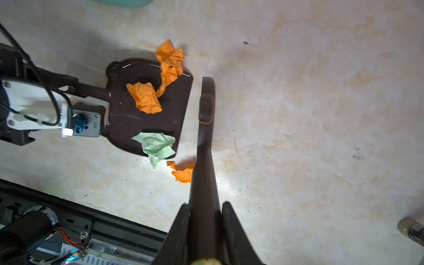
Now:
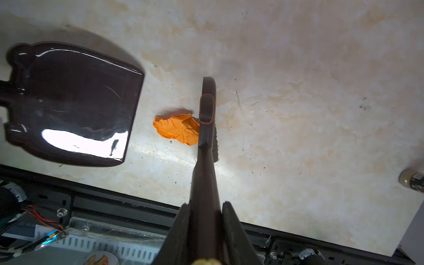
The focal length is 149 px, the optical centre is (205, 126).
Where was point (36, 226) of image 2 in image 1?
[63, 244]
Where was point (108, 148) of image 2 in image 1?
moved
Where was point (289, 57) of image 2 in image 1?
[283, 112]
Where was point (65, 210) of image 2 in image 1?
[86, 233]
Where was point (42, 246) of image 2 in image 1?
[66, 262]
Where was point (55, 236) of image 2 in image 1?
[77, 255]
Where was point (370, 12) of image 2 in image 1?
[360, 73]
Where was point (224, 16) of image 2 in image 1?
[225, 79]
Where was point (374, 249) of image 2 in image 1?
out of view
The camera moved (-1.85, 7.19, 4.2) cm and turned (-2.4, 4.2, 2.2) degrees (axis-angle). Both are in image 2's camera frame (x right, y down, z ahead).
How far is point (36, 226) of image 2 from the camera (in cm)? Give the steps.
In image 1: (63, 244)
Lens distortion: small, but non-square pixels can throw off triangulation
Depth by eye ≈ 27.8 cm
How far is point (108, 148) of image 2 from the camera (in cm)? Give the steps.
In image 1: it moved, so can't triangulate
Depth by eye ≈ 25.3 cm
